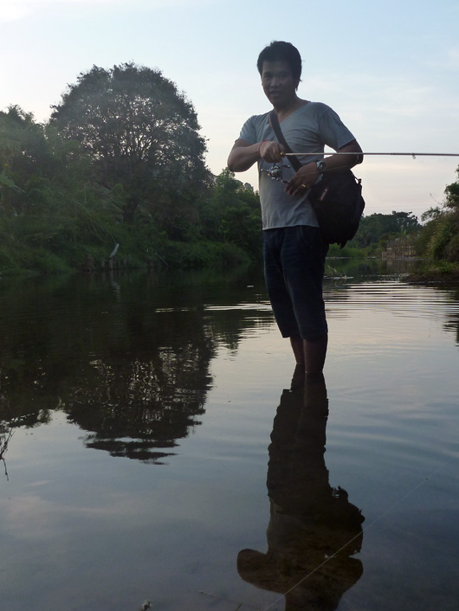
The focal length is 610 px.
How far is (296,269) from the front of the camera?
3426 millimetres

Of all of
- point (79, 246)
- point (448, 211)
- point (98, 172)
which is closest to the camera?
point (448, 211)

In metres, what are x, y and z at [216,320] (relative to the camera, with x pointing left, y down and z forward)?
(0.16, 0.18, 6.99)

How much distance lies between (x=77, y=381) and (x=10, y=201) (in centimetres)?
2699

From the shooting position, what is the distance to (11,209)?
92.7ft

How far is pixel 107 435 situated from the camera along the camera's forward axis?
2.69 m

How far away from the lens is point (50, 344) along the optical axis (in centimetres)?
527

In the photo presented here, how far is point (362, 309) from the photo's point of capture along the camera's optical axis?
7893mm

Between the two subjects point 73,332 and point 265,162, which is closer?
point 265,162

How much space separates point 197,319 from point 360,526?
546 centimetres

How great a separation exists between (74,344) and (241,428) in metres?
2.89

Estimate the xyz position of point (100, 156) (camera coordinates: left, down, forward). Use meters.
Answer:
(8.02, -9.24, 37.86)

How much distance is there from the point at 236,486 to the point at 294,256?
5.50 feet

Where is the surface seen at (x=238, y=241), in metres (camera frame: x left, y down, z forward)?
(-0.76, -5.42, 51.33)

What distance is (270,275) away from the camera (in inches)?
146

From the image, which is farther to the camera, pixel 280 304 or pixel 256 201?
pixel 256 201

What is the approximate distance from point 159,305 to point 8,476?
726 cm

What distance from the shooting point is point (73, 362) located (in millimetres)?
4398

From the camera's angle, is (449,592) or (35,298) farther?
(35,298)

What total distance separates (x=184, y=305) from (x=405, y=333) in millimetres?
4425

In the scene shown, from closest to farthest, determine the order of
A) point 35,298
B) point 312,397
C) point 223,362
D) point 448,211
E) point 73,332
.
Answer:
point 312,397
point 223,362
point 73,332
point 35,298
point 448,211

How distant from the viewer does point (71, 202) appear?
30.0 metres

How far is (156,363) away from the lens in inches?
172
